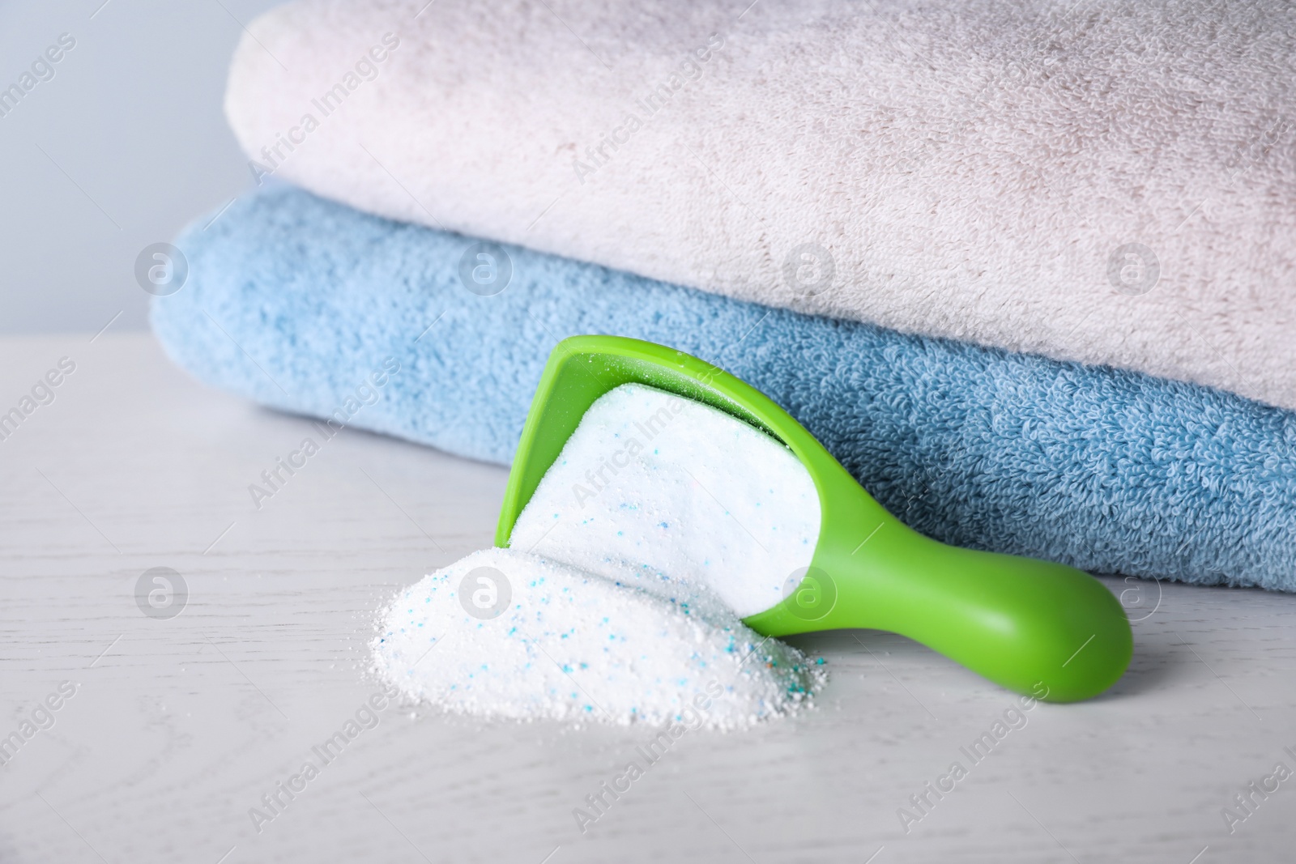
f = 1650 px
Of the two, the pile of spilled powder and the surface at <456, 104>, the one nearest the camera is the pile of spilled powder.
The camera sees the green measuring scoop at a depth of 320mm.
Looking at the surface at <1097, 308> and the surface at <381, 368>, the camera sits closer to the surface at <1097, 308>.
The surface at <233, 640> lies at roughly 336mm from the camera.
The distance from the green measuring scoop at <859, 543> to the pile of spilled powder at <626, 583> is 48mm.
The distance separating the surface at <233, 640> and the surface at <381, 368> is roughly 108mm.
